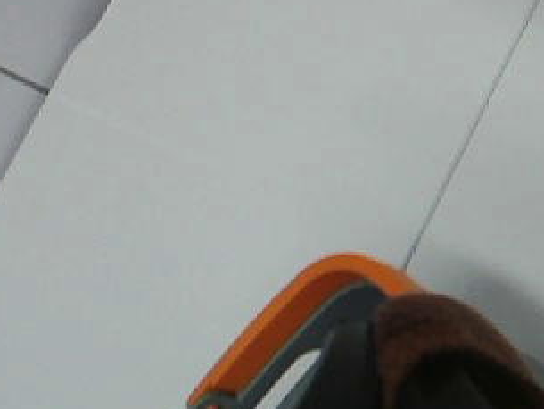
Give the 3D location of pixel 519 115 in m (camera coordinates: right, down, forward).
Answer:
(0.183, -0.066, 0.634)

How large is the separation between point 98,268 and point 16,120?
0.249 m

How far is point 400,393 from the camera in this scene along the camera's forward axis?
98 millimetres

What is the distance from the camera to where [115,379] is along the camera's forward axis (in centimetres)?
85.0

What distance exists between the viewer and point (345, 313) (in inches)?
19.40

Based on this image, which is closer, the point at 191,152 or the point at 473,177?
the point at 473,177

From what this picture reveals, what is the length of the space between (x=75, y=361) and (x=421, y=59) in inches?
17.77

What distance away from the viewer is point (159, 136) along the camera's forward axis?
0.920 meters

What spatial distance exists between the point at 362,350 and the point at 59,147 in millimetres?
965

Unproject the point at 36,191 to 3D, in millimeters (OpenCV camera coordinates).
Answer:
(-264, -16, 1040)

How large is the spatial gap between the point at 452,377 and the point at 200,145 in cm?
78.1

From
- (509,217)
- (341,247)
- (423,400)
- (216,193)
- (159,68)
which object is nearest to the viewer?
(423,400)

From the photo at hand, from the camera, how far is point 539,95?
627 mm

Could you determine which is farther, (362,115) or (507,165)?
(362,115)

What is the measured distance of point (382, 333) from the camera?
11.1cm

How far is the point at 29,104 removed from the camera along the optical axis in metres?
1.062

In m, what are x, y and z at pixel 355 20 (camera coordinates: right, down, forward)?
(0.075, -0.165, 0.779)

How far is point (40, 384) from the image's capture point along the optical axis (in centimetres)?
92.4

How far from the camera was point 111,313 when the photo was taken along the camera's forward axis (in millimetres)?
883

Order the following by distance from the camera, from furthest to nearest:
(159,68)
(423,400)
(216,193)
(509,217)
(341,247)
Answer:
1. (159,68)
2. (216,193)
3. (341,247)
4. (509,217)
5. (423,400)

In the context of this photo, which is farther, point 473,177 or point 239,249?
point 239,249

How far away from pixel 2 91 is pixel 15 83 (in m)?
0.017

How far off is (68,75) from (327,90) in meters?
0.414
